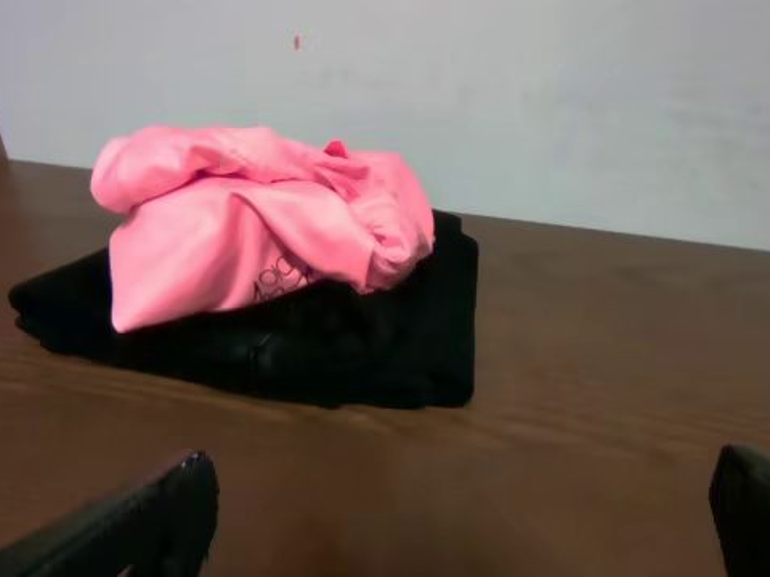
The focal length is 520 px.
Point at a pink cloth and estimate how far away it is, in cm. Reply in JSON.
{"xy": [263, 213], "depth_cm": 28.0}
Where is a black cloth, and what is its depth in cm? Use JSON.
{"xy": [328, 347], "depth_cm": 32.3}
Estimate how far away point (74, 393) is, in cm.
32.0
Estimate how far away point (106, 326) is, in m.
0.32
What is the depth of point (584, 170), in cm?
59.2
